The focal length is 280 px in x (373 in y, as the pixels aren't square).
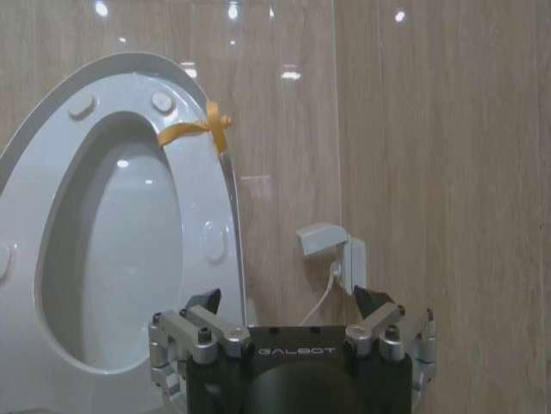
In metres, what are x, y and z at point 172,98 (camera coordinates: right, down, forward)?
(-0.176, -0.143, 0.459)

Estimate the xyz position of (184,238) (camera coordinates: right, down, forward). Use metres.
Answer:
(-0.132, 0.026, 0.390)

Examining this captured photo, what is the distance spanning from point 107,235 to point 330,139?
0.536 meters

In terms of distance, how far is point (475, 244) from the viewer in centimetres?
35.3

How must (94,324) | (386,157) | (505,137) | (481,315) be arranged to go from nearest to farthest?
(505,137) < (481,315) < (94,324) < (386,157)

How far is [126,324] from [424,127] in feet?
1.726

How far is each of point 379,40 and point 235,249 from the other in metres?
0.449

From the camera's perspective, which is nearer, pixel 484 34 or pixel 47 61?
pixel 484 34

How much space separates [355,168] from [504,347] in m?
0.448

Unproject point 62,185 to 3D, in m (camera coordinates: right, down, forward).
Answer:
(-0.319, -0.031, 0.405)

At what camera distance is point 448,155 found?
0.393 meters

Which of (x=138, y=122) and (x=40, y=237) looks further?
(x=138, y=122)

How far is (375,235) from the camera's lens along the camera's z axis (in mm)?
619

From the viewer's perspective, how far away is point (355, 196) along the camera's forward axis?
0.723 meters

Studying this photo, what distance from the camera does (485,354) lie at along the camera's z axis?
344mm

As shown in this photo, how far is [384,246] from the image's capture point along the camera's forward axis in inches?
22.99

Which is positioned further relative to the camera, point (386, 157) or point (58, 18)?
point (58, 18)

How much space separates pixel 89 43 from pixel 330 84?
0.623 meters

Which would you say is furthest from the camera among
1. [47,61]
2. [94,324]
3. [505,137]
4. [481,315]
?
[47,61]

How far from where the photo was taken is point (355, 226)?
0.718m

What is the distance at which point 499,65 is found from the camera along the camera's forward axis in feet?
1.011

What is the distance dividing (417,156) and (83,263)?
558mm

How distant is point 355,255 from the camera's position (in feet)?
2.014
